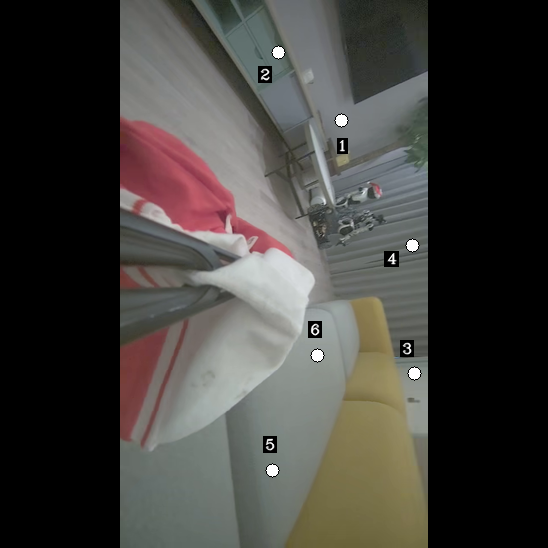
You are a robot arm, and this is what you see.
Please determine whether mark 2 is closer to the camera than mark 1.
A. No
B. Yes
B. Yes
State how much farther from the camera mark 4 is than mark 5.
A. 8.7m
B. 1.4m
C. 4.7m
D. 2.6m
D. 2.6m
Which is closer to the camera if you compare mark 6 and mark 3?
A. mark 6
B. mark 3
A. mark 6
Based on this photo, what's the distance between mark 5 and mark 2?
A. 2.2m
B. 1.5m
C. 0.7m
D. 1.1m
A. 2.2m
